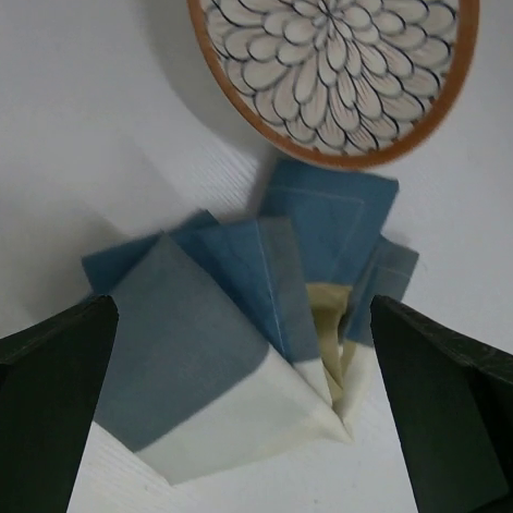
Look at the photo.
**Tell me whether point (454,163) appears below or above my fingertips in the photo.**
above

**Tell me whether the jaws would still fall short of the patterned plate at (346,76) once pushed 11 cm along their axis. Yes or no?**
yes

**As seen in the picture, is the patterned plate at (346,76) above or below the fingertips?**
above

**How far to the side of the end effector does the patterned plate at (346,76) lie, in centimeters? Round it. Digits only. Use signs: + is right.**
7

